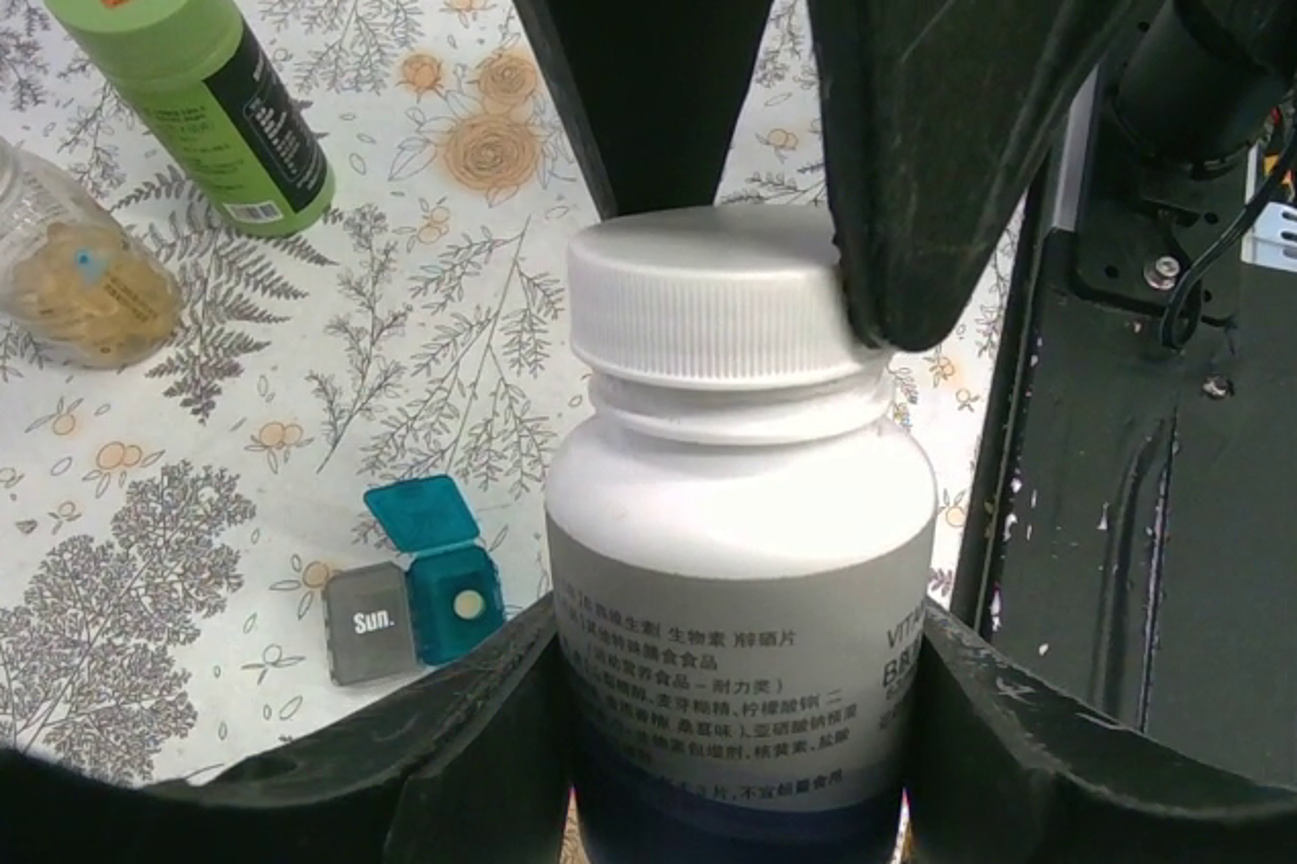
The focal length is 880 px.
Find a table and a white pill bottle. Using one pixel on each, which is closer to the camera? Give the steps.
Table: at (127, 613), depth ≈ 31.6 cm
White pill bottle: at (740, 511), depth ≈ 9.3 cm
Comparison: 9.3 < 31.6
Closer: white pill bottle
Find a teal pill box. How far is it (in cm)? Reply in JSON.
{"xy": [417, 583], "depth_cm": 30.6}
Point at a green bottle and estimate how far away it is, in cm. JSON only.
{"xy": [199, 92], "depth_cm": 29.4}
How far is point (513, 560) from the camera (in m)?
0.33
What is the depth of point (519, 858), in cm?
10.3
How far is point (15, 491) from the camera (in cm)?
32.8
